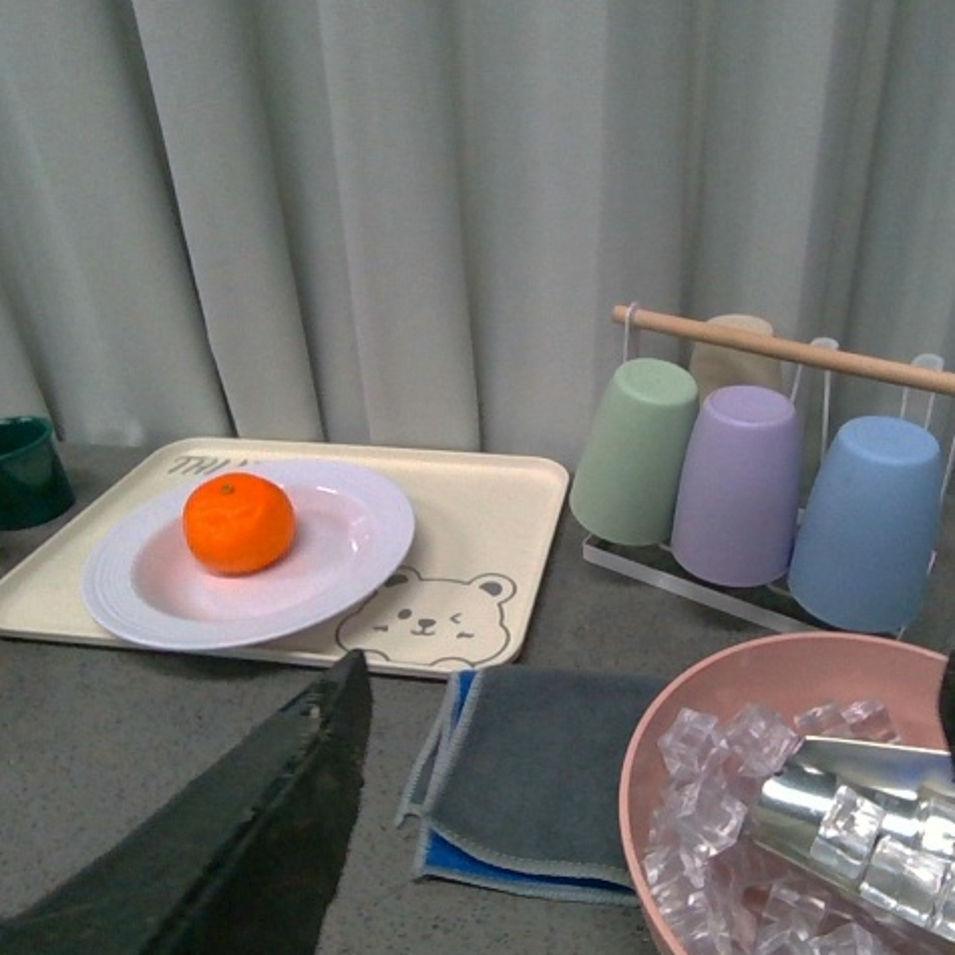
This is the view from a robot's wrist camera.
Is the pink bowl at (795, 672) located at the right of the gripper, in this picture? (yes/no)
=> Yes
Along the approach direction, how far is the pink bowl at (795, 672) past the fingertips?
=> About 21.1 centimetres
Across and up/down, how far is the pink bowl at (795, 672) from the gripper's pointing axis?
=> Right 9.6 centimetres, down 19.5 centimetres
